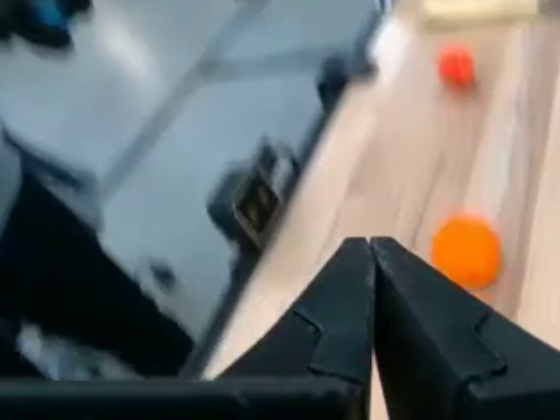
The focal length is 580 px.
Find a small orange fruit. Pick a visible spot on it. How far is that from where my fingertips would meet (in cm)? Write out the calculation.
Where the fingertips would meet: pixel (365, 260), depth ≈ 10.9 cm
Small orange fruit: pixel (469, 246), depth ≈ 32.4 cm
Ahead = object depth - fingertip depth = 32.4 - 10.9 = 21.5 cm
Right of the fingertips ≈ 7.9 cm
Down from the fingertips ≈ 2.9 cm
Total distance = √(ahead² + right² + down²) = √(21.5² + 7.9² + 2.9²) = 23.1 cm
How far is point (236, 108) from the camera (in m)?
2.314
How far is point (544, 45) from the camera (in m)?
0.466
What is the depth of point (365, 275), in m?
0.086
